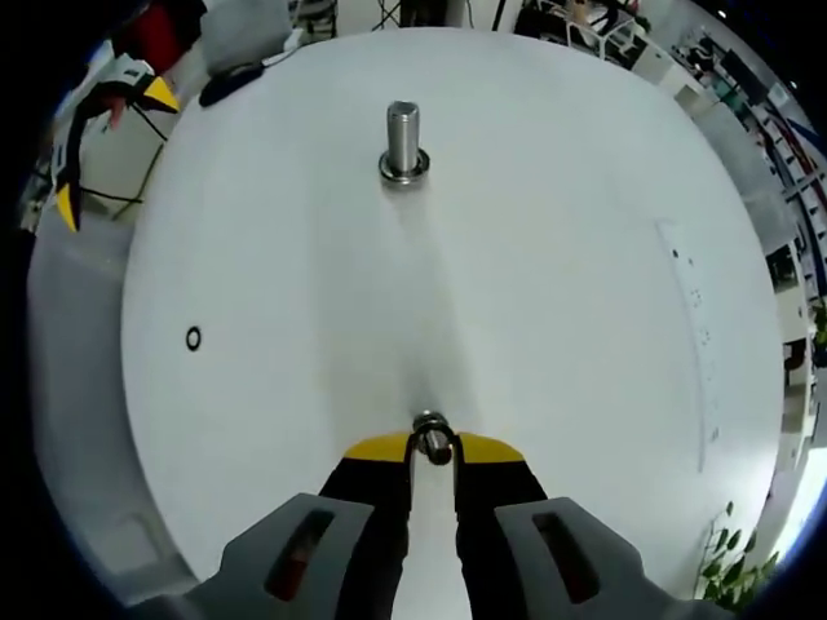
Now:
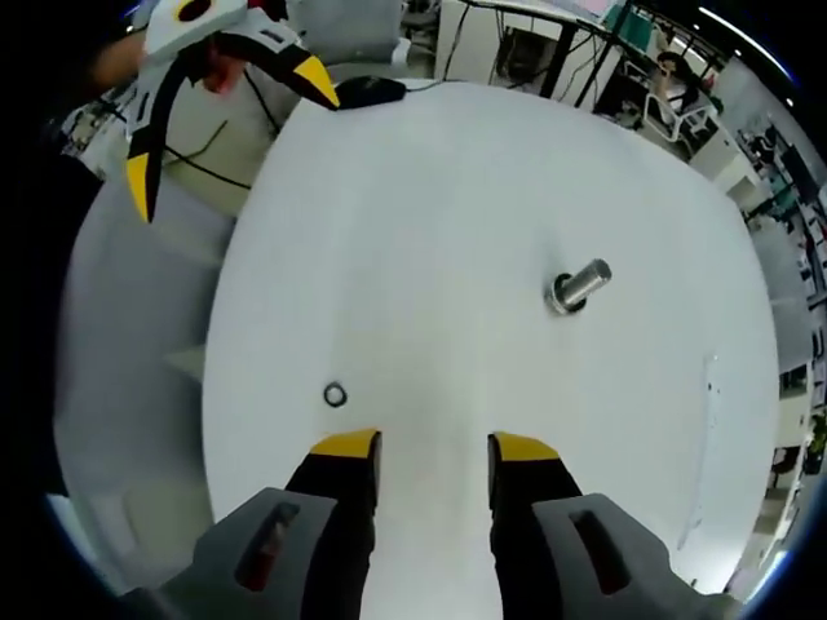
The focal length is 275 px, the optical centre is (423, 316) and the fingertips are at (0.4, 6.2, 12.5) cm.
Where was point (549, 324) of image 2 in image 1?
[396, 206]
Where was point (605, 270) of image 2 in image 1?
[408, 107]
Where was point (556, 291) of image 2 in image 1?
[388, 164]
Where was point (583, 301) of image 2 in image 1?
[421, 162]
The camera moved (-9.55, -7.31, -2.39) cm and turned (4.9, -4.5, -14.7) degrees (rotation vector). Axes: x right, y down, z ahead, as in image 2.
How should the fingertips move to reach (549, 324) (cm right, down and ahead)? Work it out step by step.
In image 1: (396, 206)
Lens distortion: too large to triangulate
Estimated depth ≈ 21.6 cm
Right of the camera ≈ 10.7 cm
Down from the camera ≈ 0.7 cm
Offset = (right, down, depth) − fingertips = (10.7, 0.7, 21.6) − (0.4, 6.2, 12.5) = (10.3, -5.5, 9.1) cm
Between the fingers? no
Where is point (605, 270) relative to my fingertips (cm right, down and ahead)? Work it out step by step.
In image 1: (408, 107)
Lens distortion: too large to triangulate
Estimated depth ≈ 15.9 cm
Right of the camera ≈ 12.6 cm
Down from the camera ≈ -3.2 cm
Offset = (right, down, depth) − fingertips = (12.6, -3.2, 15.9) − (0.4, 6.2, 12.5) = (12.2, -9.4, 3.4) cm
Between the fingers? no
